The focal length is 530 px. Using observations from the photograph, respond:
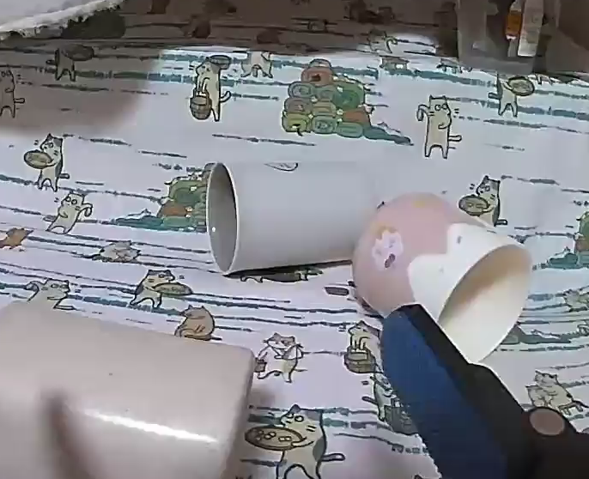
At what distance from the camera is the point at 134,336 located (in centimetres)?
18.9

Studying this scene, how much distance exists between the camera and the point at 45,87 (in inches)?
16.58

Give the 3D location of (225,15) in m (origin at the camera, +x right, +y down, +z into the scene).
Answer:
(-0.068, -0.238, 0.524)

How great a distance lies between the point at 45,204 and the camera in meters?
0.439

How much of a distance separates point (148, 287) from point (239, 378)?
19.7 cm

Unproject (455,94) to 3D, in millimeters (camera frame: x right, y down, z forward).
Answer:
(141, -115, 424)

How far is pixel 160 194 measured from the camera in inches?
17.71

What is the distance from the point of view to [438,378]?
9.4 centimetres

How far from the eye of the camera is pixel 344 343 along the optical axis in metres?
0.315

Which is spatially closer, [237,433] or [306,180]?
[237,433]

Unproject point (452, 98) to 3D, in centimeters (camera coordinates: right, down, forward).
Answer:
(13.8, -11.3, 42.5)

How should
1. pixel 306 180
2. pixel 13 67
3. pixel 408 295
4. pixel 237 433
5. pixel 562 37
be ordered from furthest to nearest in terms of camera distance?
pixel 562 37
pixel 13 67
pixel 306 180
pixel 408 295
pixel 237 433

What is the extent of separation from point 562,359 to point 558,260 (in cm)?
15.9

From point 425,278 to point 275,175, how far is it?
135mm

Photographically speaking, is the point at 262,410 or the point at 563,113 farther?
the point at 563,113

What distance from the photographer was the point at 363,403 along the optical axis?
0.873 feet

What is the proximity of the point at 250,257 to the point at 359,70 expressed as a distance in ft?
0.597

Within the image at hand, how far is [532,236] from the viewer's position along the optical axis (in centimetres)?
44.5

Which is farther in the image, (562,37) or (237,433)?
(562,37)

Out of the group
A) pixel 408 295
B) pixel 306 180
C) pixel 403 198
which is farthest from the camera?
pixel 306 180

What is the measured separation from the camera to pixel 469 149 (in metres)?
0.434

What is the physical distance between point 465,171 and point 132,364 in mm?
347

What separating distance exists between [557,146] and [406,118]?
0.490ft
